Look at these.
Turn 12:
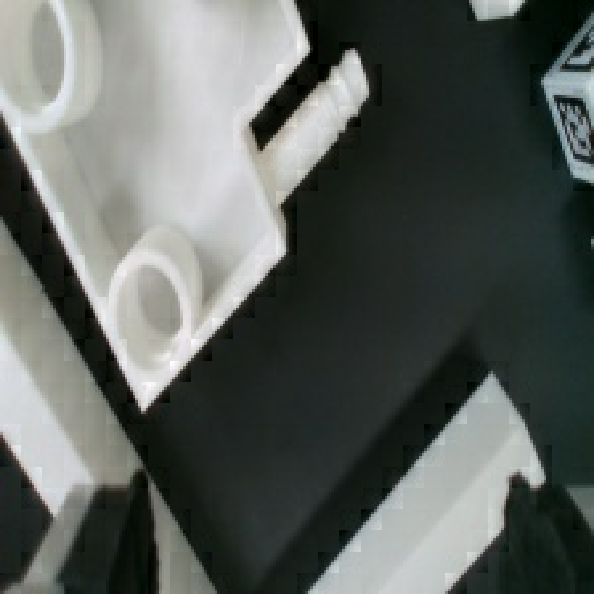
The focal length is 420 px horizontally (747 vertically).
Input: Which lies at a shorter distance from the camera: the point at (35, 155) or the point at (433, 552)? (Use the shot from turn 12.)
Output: The point at (35, 155).
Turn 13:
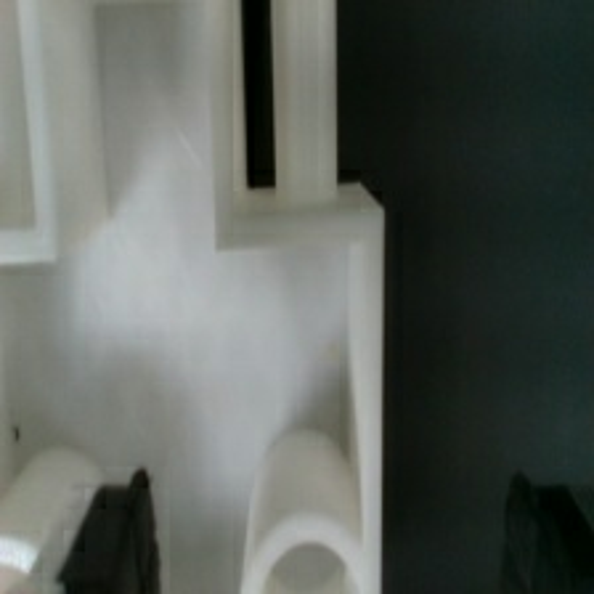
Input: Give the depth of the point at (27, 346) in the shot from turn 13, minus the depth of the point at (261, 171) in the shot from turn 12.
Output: -51 millimetres.
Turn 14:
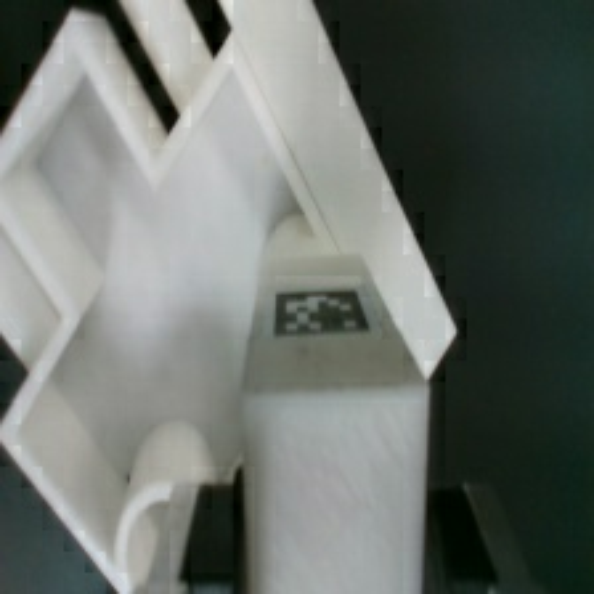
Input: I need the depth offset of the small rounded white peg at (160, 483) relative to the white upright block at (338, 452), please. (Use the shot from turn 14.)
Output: 81 millimetres.
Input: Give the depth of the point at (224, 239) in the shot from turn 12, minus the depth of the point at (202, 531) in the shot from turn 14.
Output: 116 millimetres.
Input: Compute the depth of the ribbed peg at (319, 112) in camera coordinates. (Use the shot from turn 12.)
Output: 168 millimetres.
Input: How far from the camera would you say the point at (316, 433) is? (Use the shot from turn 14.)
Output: 66 millimetres.
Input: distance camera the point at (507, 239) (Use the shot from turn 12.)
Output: 197 millimetres.
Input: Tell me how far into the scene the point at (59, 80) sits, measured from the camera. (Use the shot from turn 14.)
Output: 127 millimetres.
